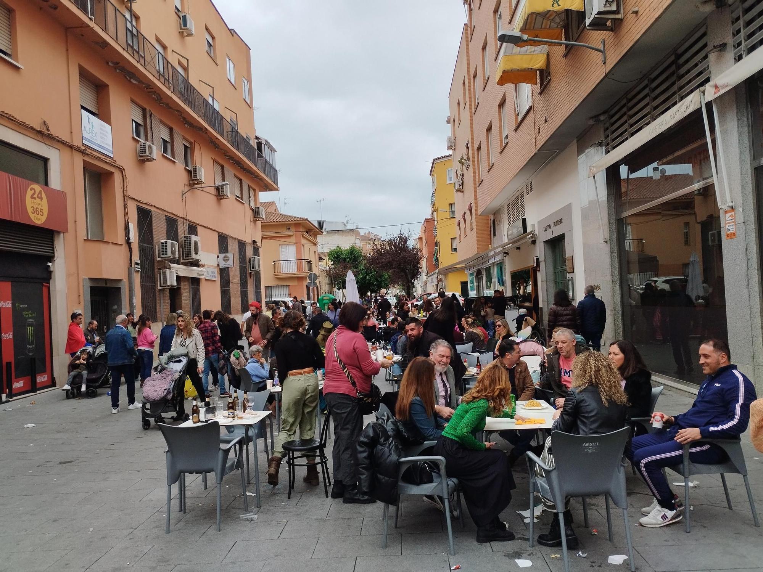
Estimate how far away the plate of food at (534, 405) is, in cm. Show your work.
Edges: (516, 406), (553, 407)
True size ≈ 35.2 cm
Apparent size = sqrt((553 - 516)^2 + (407 - 406)^2) = 37 px
Focal length ≈ 590 px
Depth = focal length * true size / apparent size = 590 * 35.2 / 37 = 561.3 cm
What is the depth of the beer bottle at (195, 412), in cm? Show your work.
Edges: (194, 399), (195, 423)
True size ≈ 24.6 cm
Apparent size = sqrt((195 - 194)^2 + (423 - 399)^2) = 24 px
Depth = focal length * true size / apparent size = 590 * 24.6 / 24 = 604.8 cm
